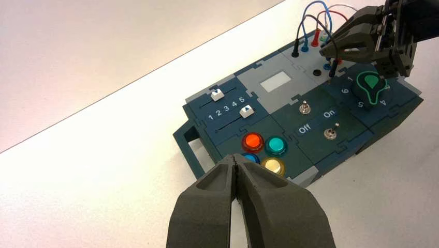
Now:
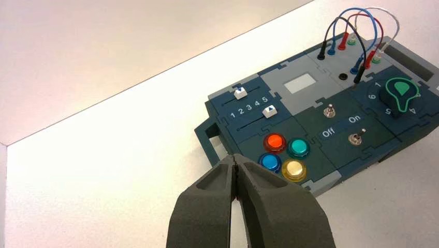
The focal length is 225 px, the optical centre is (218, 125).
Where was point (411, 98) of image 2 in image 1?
[381, 90]
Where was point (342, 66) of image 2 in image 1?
[315, 63]
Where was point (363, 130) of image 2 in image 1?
[337, 124]
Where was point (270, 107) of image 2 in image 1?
[246, 107]
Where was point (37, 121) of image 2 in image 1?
[11, 135]
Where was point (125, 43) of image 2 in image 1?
[99, 50]
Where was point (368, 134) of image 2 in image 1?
[342, 128]
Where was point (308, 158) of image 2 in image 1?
[286, 156]
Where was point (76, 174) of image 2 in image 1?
[57, 187]
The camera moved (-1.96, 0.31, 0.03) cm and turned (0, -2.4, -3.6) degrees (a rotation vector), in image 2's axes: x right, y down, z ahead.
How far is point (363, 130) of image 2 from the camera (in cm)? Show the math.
Match in image 1: (337, 124)
Lens distortion: small
Corrected for the turn = (337, 124) rotated by (0, 2.4, 3.6) degrees = (349, 132)
Parallax in x = 349 - 363 = -14 px
Pixels from centre = 349 - 218 = 131 px
Depth = (focal length * move right - pixels from centre * move ahead) / parallax = (225 * (-1.96) - 131 * 0.03) / (-14) = (-441 - 3.93) / (-14) = -444.93 / (-14) = 31.8 cm
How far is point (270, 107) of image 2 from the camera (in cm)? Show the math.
Match in image 1: (246, 107)
Lens distortion: small
Corrected for the turn = (246, 107) rotated by (0, 2.4, 3.6) degrees = (257, 109)
Parallax in x = 257 - 270 = -13 px
Pixels from centre = 257 - 218 = 39 px
Depth = (focal length * move right - pixels from centre * move ahead) / parallax = (225 * (-1.96) - 39 * 0.03) / (-13) = (-441 - 1.17) / (-13) = -442.17 / (-13) = 34.0 cm
